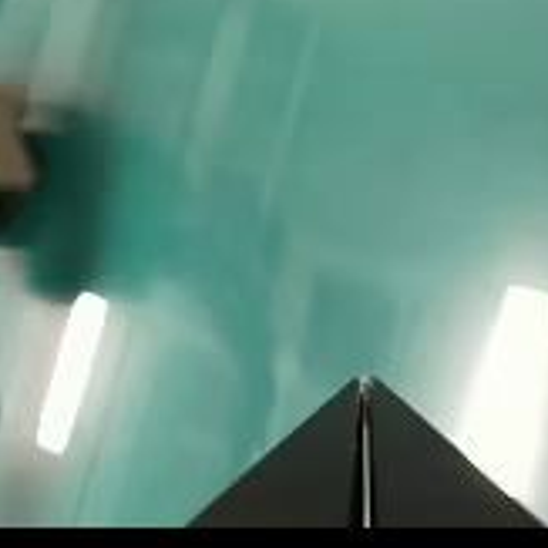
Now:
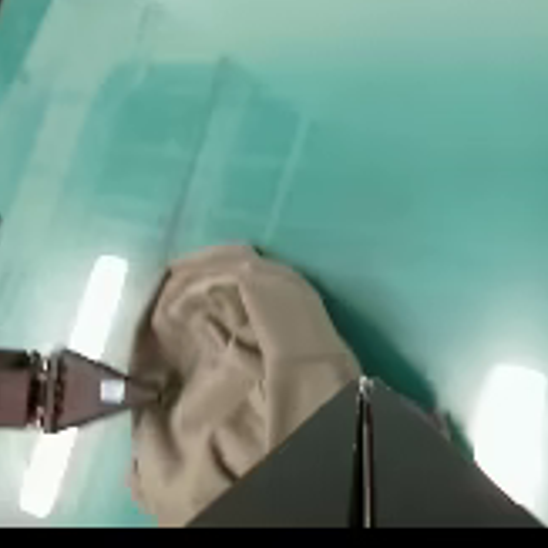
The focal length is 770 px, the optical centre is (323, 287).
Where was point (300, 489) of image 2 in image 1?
on the gripper
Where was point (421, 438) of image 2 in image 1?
on the gripper
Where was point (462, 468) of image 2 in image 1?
on the gripper
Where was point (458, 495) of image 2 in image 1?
on the gripper
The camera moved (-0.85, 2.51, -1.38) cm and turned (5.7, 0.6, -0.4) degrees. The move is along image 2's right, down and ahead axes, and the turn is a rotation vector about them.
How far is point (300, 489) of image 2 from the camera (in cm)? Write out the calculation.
In image 1: it moves with the camera, so can't triangulate
Estimated depth ~ 11.5 cm
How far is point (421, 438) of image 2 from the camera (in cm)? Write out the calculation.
In image 1: it moves with the camera, so can't triangulate
Estimated depth ~ 13.5 cm
